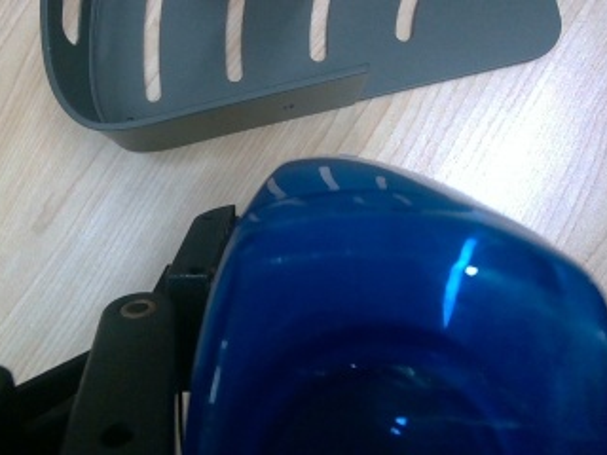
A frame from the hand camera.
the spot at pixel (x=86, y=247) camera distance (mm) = 192
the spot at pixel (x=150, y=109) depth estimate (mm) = 193
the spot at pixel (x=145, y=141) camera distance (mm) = 174
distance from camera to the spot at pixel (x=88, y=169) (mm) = 193
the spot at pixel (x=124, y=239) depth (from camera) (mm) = 193
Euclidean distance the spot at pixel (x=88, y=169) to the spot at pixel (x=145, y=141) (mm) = 42
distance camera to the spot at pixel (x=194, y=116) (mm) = 159
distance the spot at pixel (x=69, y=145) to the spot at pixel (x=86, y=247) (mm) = 51
